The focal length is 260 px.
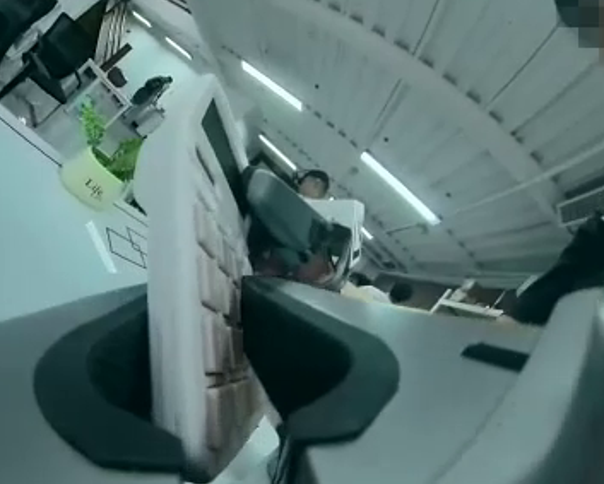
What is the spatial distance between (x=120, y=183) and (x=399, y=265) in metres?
5.948

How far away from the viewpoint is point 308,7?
6.206 feet

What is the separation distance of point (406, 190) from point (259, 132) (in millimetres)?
2894

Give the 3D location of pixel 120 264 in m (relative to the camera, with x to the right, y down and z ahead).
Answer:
(-0.297, 0.056, 0.377)

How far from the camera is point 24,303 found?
16.7 cm

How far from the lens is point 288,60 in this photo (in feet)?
10.259

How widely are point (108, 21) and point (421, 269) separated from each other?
7900 mm

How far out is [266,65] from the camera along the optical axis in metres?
3.605

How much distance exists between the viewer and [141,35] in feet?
9.843

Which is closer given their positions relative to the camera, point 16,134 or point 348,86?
point 16,134

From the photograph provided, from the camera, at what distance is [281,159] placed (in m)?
4.992

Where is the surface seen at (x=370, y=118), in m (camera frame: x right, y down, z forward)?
(0.959, -1.510, 3.190)

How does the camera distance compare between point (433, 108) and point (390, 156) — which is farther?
point (390, 156)

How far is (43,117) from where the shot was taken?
1.429 meters

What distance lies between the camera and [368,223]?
5.599 meters

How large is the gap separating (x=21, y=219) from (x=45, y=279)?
89mm
